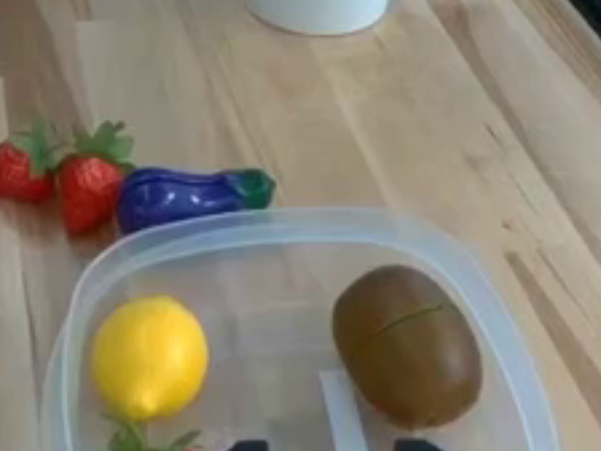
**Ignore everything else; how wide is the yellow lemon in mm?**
Around 44 millimeters

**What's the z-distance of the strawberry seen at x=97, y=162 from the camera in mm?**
Around 400 millimeters

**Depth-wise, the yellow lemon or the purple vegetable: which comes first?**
The yellow lemon

